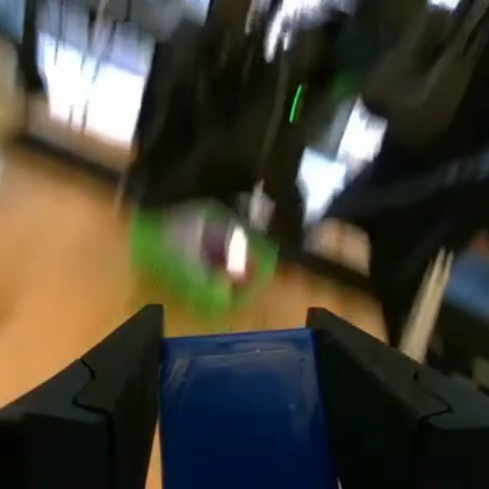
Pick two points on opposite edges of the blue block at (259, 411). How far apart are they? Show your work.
Physical span ≈ 3.0 cm
Opposite edges: (160, 418), (321, 407)
Span in the image = √((321 − 160)² + (418 − 407)²) = 161 px
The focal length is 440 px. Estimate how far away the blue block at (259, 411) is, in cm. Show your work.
Distance = focal length × physical span / span in the image = 440 × 3.0 / 161 = 8.2 cm
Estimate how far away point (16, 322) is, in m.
0.416
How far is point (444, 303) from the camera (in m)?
0.679
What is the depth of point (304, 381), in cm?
8.2
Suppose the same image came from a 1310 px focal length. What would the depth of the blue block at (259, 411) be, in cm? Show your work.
Distance = focal length × physical span / span in the image = 1310 × 3.0 / 161 = 24.4 cm
